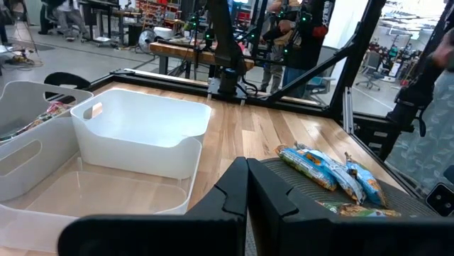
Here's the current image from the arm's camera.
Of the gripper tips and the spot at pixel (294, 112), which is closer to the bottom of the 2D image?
The gripper tips are closer to the bottom edge than the spot at pixel (294, 112).
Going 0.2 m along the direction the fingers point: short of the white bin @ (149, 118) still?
yes
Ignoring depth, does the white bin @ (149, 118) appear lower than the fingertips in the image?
No.
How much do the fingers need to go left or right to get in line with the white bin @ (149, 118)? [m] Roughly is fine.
Best guess: 0.17 m to the left.
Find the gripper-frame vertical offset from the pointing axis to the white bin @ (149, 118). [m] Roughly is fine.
Go 0.08 m down.
